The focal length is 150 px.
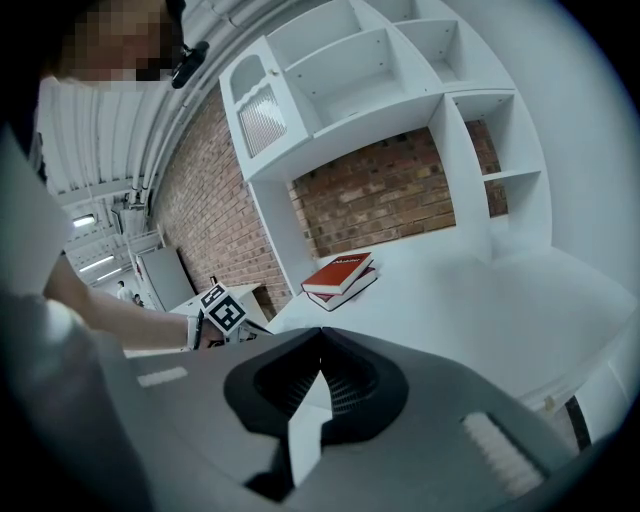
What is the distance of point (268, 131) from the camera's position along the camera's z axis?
41.7cm

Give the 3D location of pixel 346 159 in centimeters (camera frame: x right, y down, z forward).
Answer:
(10.7, -44.7, 63.1)

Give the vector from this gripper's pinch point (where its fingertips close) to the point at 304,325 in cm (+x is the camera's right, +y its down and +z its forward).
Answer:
(-4.8, 15.1, 31.1)

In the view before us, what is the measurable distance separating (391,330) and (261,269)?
1.008 metres

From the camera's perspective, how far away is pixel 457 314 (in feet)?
0.801

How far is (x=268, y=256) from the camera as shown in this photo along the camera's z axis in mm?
1018

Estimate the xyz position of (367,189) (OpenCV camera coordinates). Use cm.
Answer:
(20.1, -30.3, 64.7)

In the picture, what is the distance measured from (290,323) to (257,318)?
732mm

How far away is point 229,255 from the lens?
1.200 metres

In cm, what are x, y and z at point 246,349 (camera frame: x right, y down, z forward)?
(-4.2, 5.1, 7.0)

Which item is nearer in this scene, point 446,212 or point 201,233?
point 446,212

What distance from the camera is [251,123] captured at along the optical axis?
42.4cm

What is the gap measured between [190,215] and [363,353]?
196.1cm

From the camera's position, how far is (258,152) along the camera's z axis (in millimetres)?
455

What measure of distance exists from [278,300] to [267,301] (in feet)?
0.439

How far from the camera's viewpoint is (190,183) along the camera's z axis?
3.742 feet

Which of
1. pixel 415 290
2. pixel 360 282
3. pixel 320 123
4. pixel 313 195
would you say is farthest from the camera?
pixel 313 195

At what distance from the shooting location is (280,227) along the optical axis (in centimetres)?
62.4

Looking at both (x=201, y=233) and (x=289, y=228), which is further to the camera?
(x=201, y=233)

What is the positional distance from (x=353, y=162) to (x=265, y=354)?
755 mm

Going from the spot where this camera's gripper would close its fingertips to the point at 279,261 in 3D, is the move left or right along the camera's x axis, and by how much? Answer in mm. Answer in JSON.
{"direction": "left", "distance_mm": 167}

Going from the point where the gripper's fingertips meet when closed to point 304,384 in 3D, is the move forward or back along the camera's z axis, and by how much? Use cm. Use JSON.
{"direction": "back", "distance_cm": 2.1}

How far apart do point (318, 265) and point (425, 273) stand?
1.679 ft

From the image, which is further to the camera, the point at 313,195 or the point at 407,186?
the point at 313,195

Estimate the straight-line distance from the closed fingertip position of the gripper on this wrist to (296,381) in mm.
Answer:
40

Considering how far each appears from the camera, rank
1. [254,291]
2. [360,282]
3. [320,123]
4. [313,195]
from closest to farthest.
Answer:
[360,282] < [320,123] < [313,195] < [254,291]

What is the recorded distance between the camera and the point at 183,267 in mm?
1852
